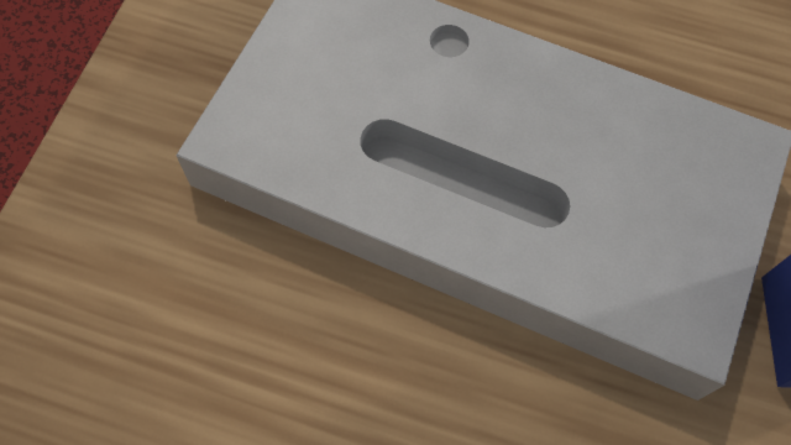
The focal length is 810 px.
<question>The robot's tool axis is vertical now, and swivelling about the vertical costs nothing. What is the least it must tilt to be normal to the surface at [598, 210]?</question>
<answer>0 deg.</answer>
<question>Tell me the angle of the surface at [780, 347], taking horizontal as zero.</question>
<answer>90 deg.</answer>
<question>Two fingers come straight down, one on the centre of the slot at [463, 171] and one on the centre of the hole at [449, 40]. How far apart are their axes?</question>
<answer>2 inches.</answer>
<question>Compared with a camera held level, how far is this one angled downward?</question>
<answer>66 deg.</answer>
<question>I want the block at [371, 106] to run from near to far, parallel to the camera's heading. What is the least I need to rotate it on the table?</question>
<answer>69 deg.</answer>
